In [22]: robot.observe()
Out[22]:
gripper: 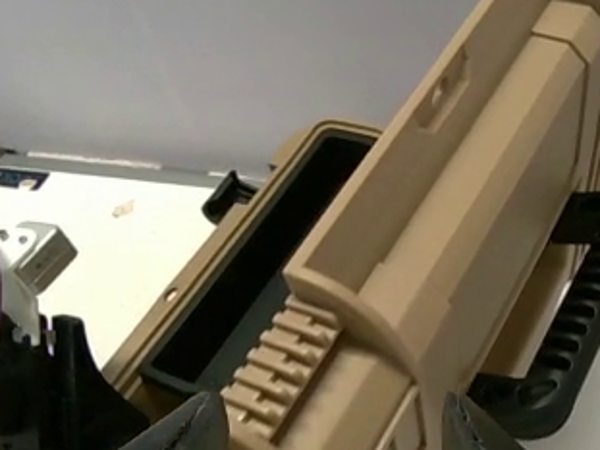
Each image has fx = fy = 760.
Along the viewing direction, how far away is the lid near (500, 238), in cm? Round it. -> 29 cm.
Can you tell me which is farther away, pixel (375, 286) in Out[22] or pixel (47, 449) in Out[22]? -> Pixel (47, 449) in Out[22].
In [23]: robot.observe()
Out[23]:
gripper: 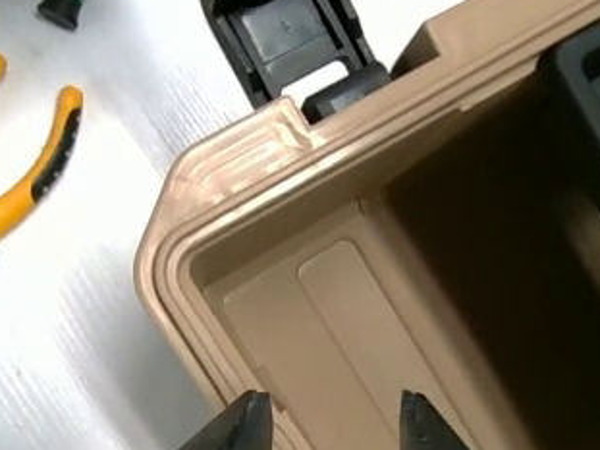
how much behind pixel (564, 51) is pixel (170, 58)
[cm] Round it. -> 16 cm.
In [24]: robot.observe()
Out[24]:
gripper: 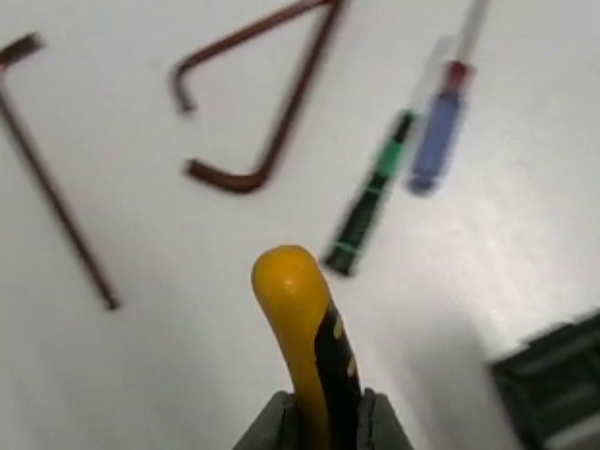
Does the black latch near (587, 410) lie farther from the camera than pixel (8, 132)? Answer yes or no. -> No.
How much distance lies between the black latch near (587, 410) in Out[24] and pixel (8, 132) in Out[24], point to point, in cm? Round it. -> 35 cm.
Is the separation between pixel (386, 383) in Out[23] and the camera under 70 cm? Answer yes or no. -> Yes.
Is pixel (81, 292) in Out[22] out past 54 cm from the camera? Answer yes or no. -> Yes.
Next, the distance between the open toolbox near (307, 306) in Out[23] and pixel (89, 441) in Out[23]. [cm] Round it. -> 13 cm.
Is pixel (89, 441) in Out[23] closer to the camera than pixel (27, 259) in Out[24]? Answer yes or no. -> Yes.
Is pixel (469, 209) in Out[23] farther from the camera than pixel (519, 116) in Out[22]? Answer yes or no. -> Yes.
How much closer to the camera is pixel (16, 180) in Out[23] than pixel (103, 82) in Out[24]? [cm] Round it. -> 6 cm.
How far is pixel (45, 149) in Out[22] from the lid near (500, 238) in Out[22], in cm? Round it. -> 95 cm.
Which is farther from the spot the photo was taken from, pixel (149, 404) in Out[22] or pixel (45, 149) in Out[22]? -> Pixel (45, 149) in Out[22].
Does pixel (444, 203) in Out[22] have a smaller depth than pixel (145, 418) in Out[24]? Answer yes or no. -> Yes.
